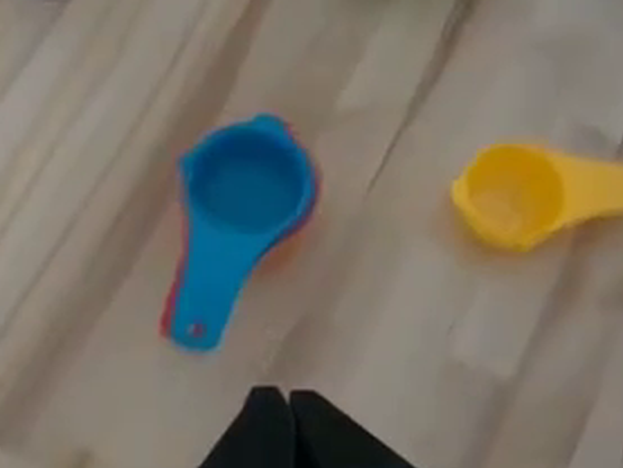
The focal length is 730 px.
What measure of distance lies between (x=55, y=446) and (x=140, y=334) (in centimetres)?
8.6

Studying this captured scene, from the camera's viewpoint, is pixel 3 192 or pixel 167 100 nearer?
pixel 3 192

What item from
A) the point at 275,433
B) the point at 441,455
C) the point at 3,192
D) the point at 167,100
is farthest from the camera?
the point at 167,100

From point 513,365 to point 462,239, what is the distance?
87mm

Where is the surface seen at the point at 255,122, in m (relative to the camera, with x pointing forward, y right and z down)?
(0.436, -0.034, -0.065)

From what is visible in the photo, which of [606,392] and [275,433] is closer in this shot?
[275,433]

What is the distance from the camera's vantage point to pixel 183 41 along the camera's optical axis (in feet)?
1.726

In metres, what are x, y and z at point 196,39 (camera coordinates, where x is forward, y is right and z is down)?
(0.528, -0.083, -0.138)

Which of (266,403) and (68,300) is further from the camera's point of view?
(68,300)

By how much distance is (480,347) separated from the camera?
1.536 feet

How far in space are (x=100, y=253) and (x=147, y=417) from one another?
0.112 metres

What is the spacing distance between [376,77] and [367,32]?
0.037m

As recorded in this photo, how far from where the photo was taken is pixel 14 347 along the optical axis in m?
0.438

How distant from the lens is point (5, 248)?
460 mm

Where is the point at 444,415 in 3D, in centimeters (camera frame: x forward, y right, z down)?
(45.1, 8.0, 11.2)

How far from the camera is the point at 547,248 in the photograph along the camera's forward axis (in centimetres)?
49.6

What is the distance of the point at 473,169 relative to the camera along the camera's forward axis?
1.580 ft

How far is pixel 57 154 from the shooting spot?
48.7 centimetres

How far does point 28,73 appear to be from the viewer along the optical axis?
0.506 metres

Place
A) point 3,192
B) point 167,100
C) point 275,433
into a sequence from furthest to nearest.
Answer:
1. point 167,100
2. point 3,192
3. point 275,433

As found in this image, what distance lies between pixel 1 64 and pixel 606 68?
42.7 centimetres

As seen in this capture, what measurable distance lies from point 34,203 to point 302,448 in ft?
1.421

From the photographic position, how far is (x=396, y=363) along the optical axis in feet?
1.507
